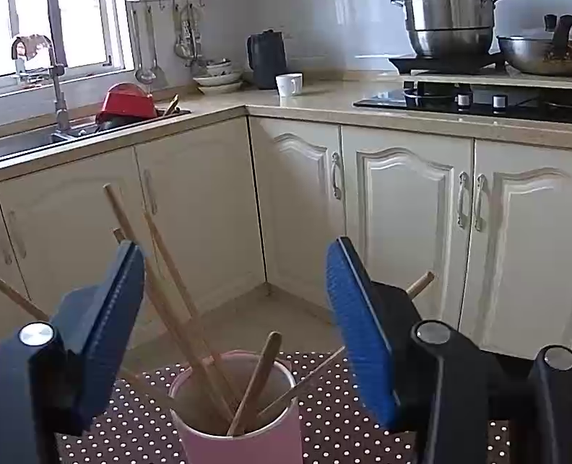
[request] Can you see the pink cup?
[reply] yes
